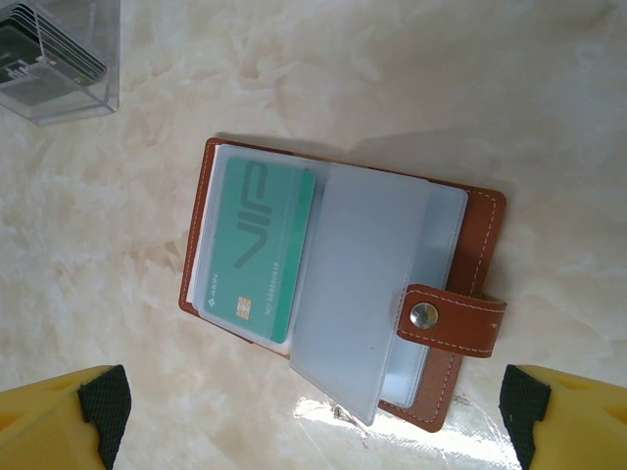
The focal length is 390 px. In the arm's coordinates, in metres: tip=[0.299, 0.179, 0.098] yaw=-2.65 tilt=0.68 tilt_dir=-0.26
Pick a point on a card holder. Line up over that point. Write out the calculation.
Card holder: at (347, 330)
Where the gripper would land: (394, 333)
Error right in the image ≈ -0.025 m
Error up in the image ≈ -0.004 m
Image right, in the arm's axes = (cos(yaw), sin(yaw)) = (cos(-2.65), sin(-2.65)) = (-0.882, -0.472)
Image up, in the arm's axes = (-sin(yaw), cos(yaw)) = (0.472, -0.882)
Move = error right · image right + error up · image up = -0.025 · (-0.882, -0.472) + (-0.004) · (0.472, -0.882) = (0.020, 0.015) m
Goal = tip + move = (0.299, 0.179) + (0.020, 0.015) = (0.319, 0.194) m
Distance to move = √(0.020² + 0.015²) = 0.025 m
Lined up already (within 0.02 m)? 0.025 ≥ 0.02, so no
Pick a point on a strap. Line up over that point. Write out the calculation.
Strap: at (445, 320)
Where the gripper would land: (394, 333)
Error right in the image ≈ 0.017 m
Error up in the image ≈ 0.007 m
Image right, in the arm's axes = (cos(yaw), sin(yaw)) = (cos(-2.65), sin(-2.65)) = (-0.882, -0.472)
Image up, in the arm's axes = (-sin(yaw), cos(yaw)) = (0.472, -0.882)
Move = error right · image right + error up · image up = 0.017 · (-0.882, -0.472) + 0.007 · (0.472, -0.882) = (-0.012, -0.014) m
Goal = tip + move = (0.299, 0.179) + (-0.012, -0.014) = (0.287, 0.165) m
Distance to move = √((-0.012)² + (-0.014)²) = 0.018 m
Lined up already (within 0.02 m)? 0.018 < 0.02, so yes
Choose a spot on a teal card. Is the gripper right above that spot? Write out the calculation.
Teal card: at (265, 205)
Where the gripper would land: (394, 333)
Error right in the image ≈ -0.071 m
Error up in the image ≈ 0.053 m
Image right, in the arm's axes = (cos(yaw), sin(yaw)) = (cos(-2.65), sin(-2.65)) = (-0.882, -0.472)
Image up, in the arm's axes = (-sin(yaw), cos(yaw)) = (0.472, -0.882)
Move = error right · image right + error up · image up = -0.071 · (-0.882, -0.472) + 0.053 · (0.472, -0.882) = (0.088, -0.013) m
Goal = tip + move = (0.299, 0.179) + (0.088, -0.013) = (0.387, 0.166) m
Distance to move = √(0.088² + (-0.013)²) = 0.089 m
Lined up (within 0.02 m)? 0.089 ≥ 0.02, so no
